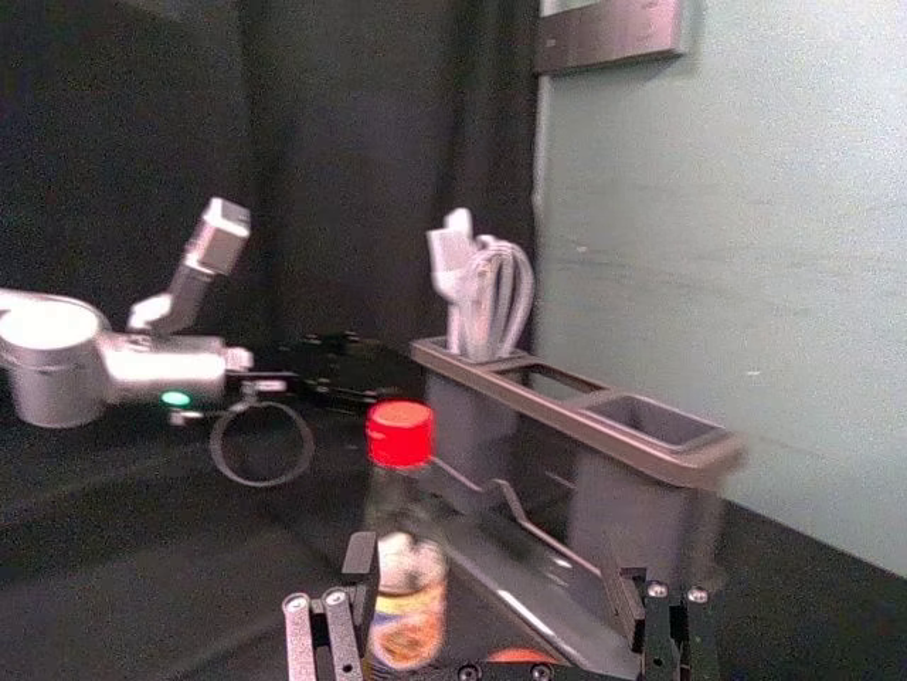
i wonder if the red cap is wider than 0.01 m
Yes.
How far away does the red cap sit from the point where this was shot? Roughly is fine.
0.25 m.
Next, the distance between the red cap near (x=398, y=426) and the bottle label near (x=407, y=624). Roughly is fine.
0.10 m.
